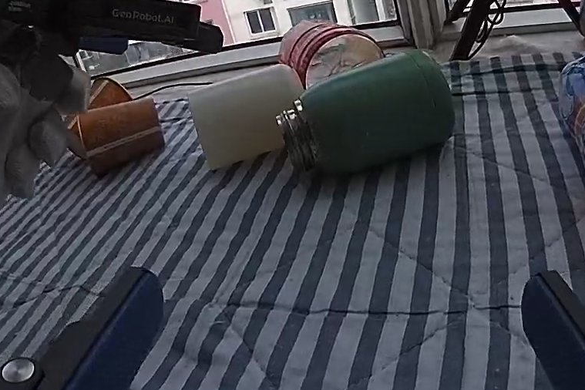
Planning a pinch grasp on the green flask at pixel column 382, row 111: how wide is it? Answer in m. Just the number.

0.072

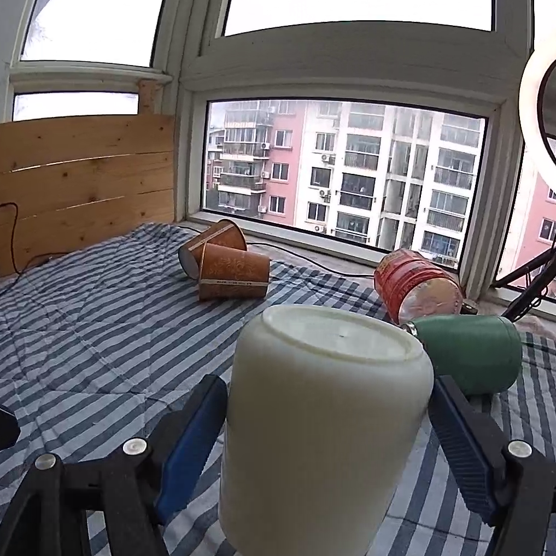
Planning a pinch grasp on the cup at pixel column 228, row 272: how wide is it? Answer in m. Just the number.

0.085

